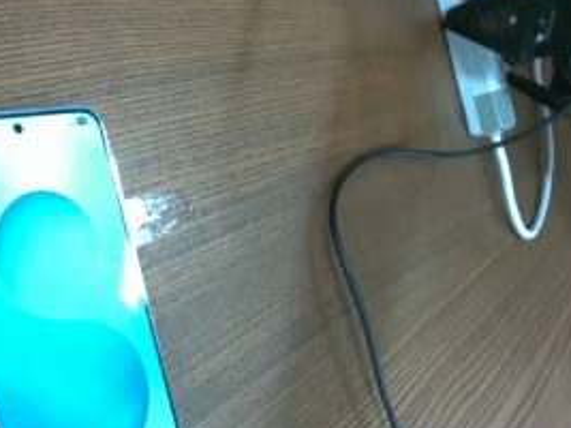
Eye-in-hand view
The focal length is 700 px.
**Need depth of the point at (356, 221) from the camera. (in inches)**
15.4 inches

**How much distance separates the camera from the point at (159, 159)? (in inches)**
10.8 inches

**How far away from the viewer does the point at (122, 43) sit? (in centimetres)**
27.0 centimetres

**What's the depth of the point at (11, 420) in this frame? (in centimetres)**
19.4 centimetres

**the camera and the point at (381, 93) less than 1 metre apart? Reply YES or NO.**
YES

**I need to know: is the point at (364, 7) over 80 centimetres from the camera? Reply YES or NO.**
NO

